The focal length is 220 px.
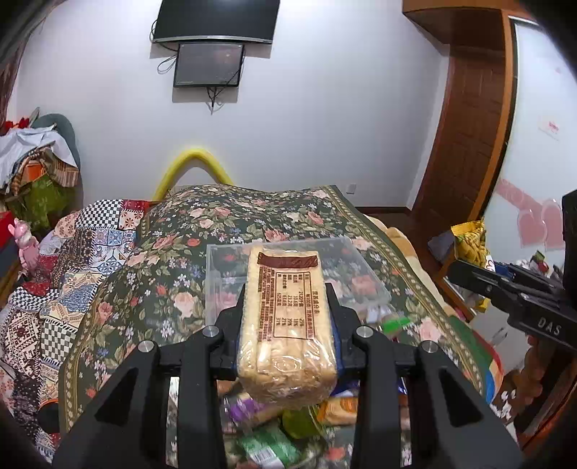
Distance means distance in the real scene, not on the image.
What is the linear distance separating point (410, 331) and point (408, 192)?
2.230 metres

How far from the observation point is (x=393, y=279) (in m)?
0.421

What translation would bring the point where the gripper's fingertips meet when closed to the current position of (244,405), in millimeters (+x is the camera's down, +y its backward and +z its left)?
(156, -57, 49)

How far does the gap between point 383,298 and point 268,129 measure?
4.426 ft

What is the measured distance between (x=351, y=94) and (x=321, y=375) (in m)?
1.752

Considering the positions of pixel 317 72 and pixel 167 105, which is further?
pixel 317 72

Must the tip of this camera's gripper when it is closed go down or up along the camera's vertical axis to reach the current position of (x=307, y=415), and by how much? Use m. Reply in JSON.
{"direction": "down", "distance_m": 0.154}

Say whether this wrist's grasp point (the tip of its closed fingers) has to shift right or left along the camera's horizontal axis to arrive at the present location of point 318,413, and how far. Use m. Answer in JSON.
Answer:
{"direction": "right", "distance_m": 0.031}

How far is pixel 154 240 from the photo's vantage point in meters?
0.452

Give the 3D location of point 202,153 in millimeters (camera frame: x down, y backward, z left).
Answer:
(-506, -1280, 553)

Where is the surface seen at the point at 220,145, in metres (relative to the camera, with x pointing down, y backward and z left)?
(-0.567, -1.313, 0.446)

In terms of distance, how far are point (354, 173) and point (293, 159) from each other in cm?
57.7

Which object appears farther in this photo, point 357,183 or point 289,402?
point 357,183

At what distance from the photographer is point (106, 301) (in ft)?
0.995

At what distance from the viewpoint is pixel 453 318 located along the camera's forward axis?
1.179ft

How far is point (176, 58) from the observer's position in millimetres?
844

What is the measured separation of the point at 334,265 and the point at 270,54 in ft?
4.430

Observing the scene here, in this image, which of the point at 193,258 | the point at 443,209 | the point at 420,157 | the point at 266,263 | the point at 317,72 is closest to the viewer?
the point at 266,263

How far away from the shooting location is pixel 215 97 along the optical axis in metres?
1.123

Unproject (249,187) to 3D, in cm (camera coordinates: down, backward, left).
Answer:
(-32.9, -154.8, 28.6)

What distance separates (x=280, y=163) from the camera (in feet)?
5.025

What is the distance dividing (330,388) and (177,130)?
1.472 metres

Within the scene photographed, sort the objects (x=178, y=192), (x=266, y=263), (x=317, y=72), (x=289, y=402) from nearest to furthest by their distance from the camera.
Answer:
(x=289, y=402)
(x=266, y=263)
(x=178, y=192)
(x=317, y=72)

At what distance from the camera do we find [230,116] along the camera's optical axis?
4.026 ft

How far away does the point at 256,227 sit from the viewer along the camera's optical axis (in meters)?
0.505

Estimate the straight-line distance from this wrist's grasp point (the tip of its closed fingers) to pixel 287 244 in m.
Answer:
0.250

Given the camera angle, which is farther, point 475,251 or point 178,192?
point 178,192
